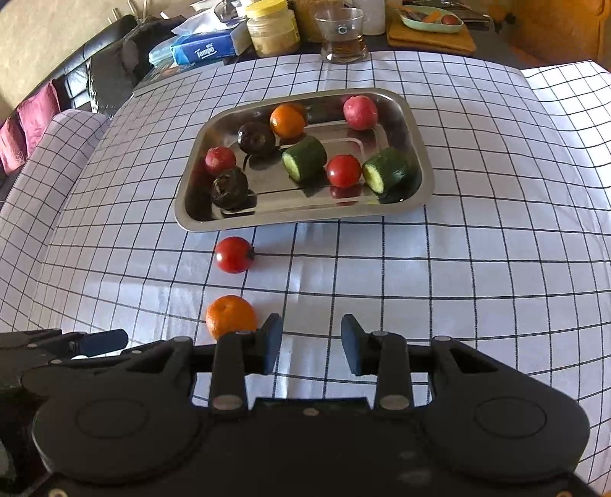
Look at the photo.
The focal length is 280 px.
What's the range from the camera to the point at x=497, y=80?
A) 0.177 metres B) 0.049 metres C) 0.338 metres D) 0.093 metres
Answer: C
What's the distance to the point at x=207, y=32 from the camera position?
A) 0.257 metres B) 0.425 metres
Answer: B
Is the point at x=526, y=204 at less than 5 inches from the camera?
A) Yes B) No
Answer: B
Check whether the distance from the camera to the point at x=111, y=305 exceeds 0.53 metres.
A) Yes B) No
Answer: B
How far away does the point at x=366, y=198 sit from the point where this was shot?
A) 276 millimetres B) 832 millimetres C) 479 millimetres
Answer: A
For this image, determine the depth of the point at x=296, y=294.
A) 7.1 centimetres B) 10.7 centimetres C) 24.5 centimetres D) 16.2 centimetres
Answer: C
